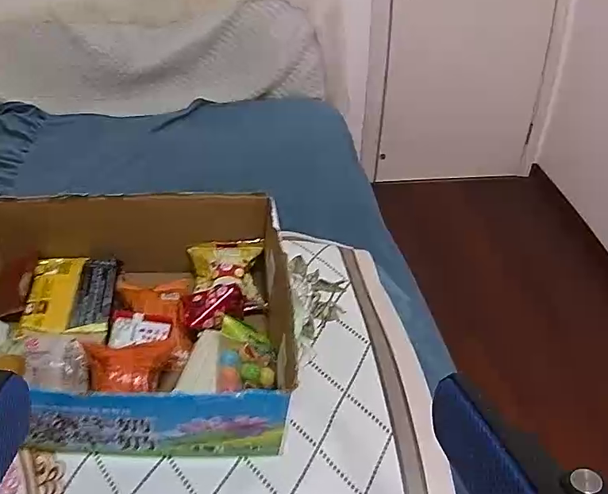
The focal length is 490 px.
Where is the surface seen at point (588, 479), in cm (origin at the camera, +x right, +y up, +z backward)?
(5.4, -4.2, -7.2)

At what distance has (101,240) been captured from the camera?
0.516m

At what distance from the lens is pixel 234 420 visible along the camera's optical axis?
35.0 cm

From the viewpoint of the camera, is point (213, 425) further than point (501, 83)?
No

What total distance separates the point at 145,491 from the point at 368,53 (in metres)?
1.702

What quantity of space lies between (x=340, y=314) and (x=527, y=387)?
112.6 centimetres

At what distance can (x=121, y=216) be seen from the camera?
19.75 inches

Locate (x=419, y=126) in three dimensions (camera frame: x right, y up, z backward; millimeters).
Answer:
(494, 496, -1982)

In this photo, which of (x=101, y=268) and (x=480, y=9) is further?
(x=480, y=9)

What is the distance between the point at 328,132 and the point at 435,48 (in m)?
0.649

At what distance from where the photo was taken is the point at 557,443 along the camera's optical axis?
121.6 cm

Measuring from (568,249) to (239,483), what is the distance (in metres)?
1.890

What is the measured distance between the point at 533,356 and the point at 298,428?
129.4 centimetres

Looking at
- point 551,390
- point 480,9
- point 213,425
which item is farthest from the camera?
point 480,9

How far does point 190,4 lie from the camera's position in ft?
4.777

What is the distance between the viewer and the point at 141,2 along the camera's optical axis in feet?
4.653

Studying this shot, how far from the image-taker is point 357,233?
1166mm

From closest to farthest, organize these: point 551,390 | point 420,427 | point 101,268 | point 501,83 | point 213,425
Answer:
point 213,425
point 420,427
point 101,268
point 551,390
point 501,83

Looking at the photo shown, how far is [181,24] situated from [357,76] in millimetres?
689

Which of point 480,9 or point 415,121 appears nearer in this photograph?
point 480,9

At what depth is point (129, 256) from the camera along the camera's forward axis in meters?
0.536

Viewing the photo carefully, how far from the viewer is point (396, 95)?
1.869m

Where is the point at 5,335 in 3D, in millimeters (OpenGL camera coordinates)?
(-291, -91, -415)
